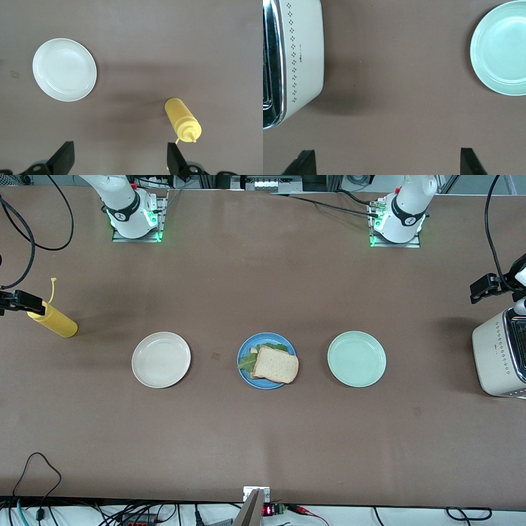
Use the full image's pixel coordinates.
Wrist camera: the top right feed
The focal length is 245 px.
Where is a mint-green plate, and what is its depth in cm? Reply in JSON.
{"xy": [520, 47], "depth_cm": 51.5}
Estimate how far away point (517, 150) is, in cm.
56.4
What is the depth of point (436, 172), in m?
0.59
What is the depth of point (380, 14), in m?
0.53
